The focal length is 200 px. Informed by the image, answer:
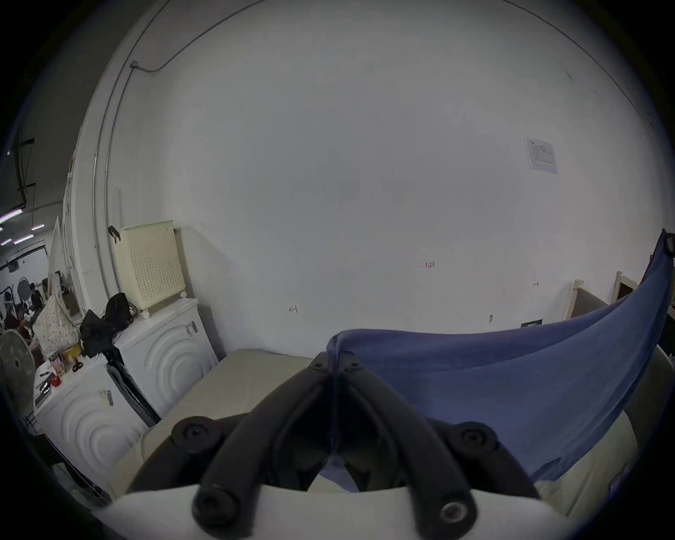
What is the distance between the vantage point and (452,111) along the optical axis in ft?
1.847

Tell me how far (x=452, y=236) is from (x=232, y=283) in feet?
3.661

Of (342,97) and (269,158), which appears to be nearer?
(342,97)

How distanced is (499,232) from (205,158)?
1536 mm

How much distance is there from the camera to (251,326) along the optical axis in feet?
3.488

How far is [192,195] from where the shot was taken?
3.071ft

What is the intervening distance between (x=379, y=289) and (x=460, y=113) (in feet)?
2.818

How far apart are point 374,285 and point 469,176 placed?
0.617 metres

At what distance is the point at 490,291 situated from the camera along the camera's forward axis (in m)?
0.728

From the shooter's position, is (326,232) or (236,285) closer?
(326,232)

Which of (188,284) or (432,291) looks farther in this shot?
(188,284)

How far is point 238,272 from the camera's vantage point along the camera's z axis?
38.80 inches

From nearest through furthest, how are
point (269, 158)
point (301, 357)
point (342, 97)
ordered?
point (342, 97), point (269, 158), point (301, 357)

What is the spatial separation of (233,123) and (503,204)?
4.456ft

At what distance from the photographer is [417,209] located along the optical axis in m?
0.721

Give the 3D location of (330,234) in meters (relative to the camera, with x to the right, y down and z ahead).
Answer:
(-0.031, -0.153, 0.824)

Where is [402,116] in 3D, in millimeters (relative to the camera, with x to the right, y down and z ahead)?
(261, -629, 624)

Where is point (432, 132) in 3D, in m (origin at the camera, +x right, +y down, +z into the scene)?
(0.381, -0.555, 0.617)

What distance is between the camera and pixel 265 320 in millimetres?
1025

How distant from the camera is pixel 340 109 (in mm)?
666

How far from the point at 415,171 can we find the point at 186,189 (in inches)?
50.22

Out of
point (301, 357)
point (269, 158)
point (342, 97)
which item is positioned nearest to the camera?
point (342, 97)

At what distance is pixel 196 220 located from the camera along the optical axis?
97.1cm
